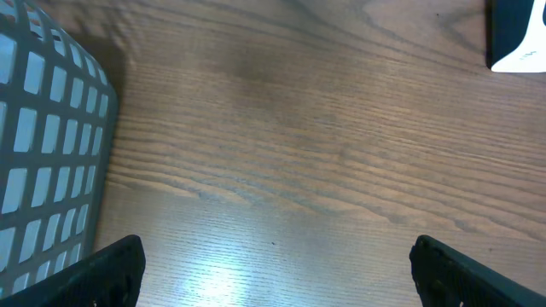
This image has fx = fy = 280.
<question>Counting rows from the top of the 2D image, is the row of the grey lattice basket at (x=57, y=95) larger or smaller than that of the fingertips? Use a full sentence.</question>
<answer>The row number is smaller for the grey lattice basket at (x=57, y=95).</answer>
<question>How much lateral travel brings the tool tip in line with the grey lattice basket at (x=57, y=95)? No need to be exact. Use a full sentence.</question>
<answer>To line the gripper up with the grey lattice basket at (x=57, y=95), it needs to move 15cm to the left.</answer>
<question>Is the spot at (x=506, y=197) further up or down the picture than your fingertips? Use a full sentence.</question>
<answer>The spot at (x=506, y=197) is further up in the picture.</answer>
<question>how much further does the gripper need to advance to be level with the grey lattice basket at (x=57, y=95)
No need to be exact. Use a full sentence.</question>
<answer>Moving straight along its axis, the tool tip reaches the level of the grey lattice basket at (x=57, y=95) after 12cm.</answer>
